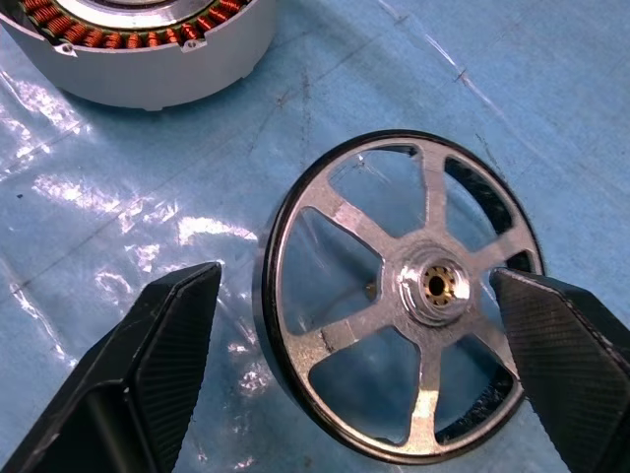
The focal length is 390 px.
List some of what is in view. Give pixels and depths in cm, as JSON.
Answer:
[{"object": "rotor", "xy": [434, 280], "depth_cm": 10.4}]

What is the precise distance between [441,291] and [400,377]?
27mm

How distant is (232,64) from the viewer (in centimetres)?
12.3

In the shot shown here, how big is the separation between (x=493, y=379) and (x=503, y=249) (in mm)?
37

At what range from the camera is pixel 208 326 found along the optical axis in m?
0.089

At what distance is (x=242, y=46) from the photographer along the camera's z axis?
4.73 inches

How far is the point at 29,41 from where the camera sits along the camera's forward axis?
10.5cm

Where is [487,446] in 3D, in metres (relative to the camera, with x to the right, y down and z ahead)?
(0.045, 0.053, 0.100)

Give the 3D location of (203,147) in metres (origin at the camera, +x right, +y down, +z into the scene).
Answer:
(-0.036, -0.030, 0.128)

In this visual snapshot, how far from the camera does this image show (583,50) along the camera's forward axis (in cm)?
16.7

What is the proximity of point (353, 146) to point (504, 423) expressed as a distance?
8.3cm

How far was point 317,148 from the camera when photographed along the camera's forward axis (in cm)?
13.3

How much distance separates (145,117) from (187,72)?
0.086ft

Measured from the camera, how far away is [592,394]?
6.6 cm

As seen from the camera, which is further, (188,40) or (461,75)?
(461,75)

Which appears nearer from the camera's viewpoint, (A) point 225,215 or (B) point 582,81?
(A) point 225,215

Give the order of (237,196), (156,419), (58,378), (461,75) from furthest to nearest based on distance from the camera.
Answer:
(461,75) > (237,196) > (58,378) > (156,419)

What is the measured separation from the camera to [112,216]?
11.7 cm
